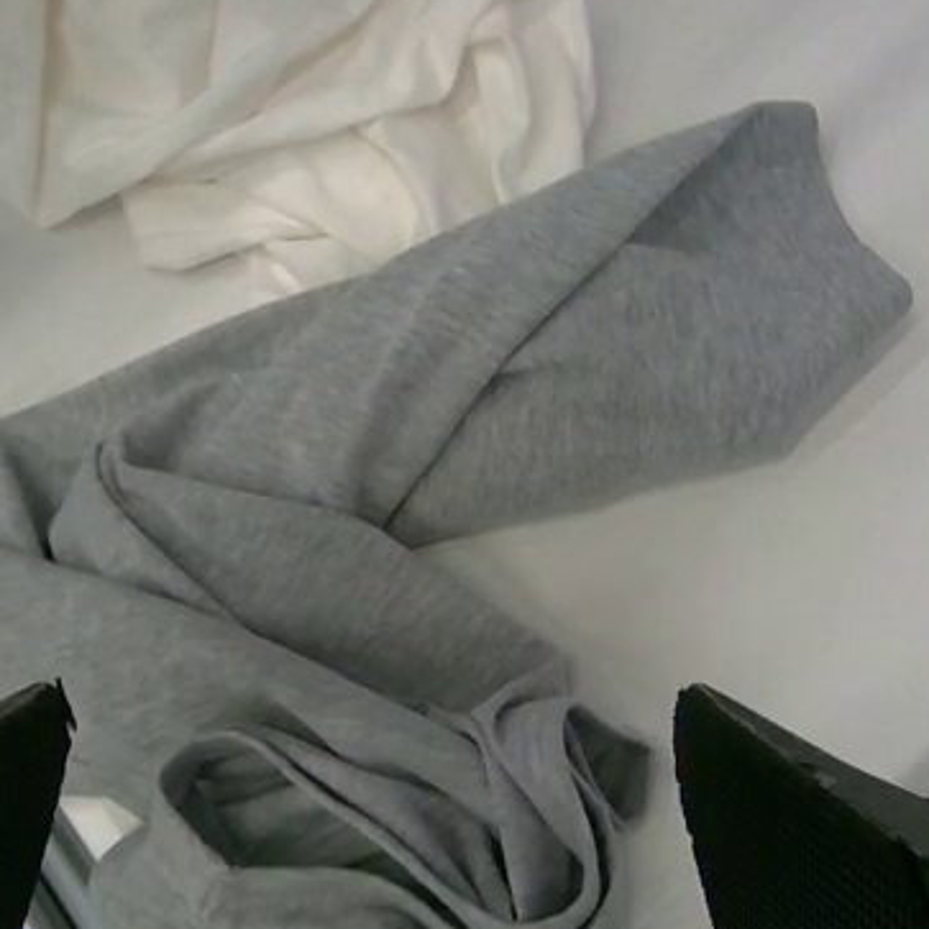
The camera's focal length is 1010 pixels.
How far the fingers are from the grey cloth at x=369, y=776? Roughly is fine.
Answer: 13cm
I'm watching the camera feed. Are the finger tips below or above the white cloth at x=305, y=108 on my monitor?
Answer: below
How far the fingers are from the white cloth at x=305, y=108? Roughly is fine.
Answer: 28cm
